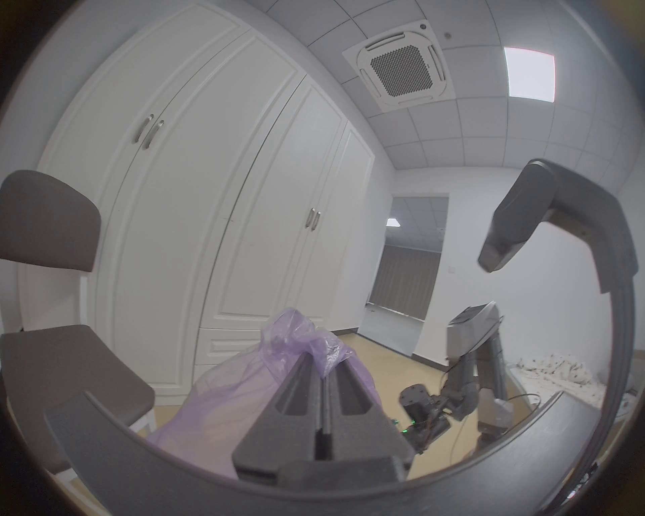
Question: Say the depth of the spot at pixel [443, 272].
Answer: 203 cm

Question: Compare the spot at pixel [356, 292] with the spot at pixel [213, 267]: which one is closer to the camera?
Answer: the spot at pixel [213, 267]

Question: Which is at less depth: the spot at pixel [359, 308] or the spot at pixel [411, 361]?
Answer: the spot at pixel [411, 361]

